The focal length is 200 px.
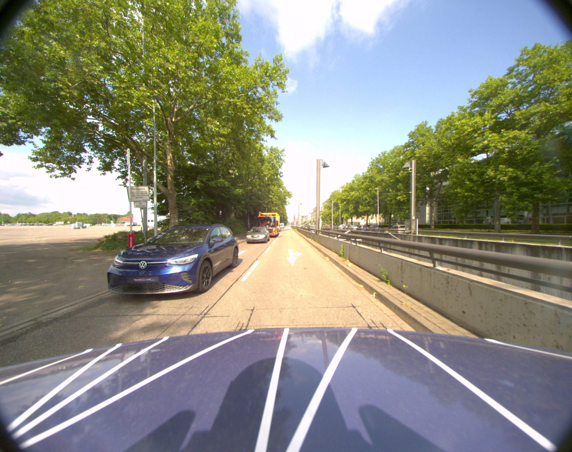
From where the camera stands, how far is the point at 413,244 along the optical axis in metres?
16.0

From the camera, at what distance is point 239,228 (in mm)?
32145

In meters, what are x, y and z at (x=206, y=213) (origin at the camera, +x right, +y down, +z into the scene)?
(-8.65, -1.57, 21.39)

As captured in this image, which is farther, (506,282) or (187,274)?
(187,274)

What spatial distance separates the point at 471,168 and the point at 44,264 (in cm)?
3321

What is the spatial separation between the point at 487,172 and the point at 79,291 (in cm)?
2933

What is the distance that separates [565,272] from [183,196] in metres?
23.6

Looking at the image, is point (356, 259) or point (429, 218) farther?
point (429, 218)

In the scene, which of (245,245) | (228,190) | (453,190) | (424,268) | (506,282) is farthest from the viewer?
(453,190)

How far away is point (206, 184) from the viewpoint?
1912 cm

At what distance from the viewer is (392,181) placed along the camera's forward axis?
3848 cm

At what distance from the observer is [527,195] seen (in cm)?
1675

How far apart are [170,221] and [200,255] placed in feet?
42.0

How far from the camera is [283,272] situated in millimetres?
7134

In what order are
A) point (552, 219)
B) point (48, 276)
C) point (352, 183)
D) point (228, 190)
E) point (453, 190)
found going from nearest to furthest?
1. point (48, 276)
2. point (228, 190)
3. point (453, 190)
4. point (552, 219)
5. point (352, 183)

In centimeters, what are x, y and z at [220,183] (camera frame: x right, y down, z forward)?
(-572, -387, 1728)

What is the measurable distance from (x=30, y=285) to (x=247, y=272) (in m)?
5.70

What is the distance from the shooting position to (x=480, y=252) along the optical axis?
10523 millimetres

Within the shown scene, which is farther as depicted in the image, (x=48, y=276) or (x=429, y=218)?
(x=429, y=218)

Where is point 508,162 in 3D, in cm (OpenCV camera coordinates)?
(2029, -604, 1837)

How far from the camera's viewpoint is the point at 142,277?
3.74 m

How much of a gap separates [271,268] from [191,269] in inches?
149

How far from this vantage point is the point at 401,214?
35.2 metres
